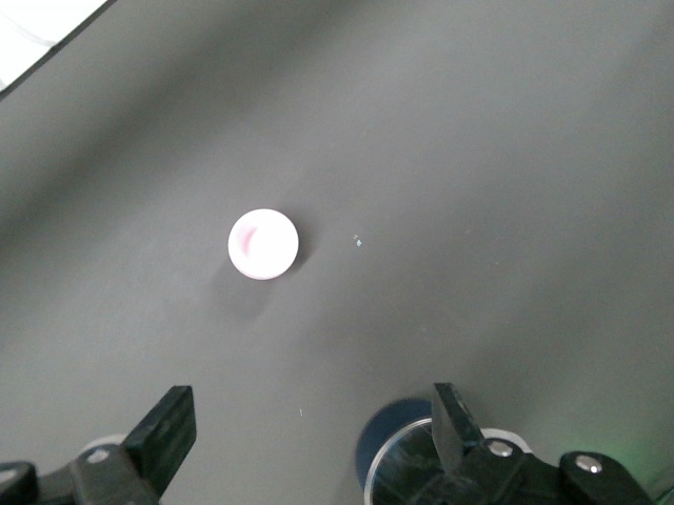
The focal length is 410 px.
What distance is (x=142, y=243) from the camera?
0.509 metres

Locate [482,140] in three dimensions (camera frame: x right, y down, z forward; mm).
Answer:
(209, -171, 598)

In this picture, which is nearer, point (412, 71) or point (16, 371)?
point (16, 371)

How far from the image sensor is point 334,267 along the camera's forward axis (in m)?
0.555

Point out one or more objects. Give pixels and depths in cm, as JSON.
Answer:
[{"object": "blue saucepan", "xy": [407, 463], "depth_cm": 49.9}]

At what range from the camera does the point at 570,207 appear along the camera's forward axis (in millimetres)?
625

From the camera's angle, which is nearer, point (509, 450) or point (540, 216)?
point (509, 450)

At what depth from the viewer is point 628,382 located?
64.1 centimetres

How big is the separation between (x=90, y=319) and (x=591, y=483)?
1.787 feet

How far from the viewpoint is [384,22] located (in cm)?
57.1

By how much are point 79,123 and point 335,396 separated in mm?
475

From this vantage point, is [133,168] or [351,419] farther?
[351,419]

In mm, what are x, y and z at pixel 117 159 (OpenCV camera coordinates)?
(-278, -121, 504)

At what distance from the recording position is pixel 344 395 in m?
0.555

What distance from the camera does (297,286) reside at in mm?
545

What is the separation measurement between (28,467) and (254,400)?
0.453 meters

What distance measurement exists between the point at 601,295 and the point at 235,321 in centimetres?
55.6

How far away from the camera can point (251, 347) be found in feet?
1.746
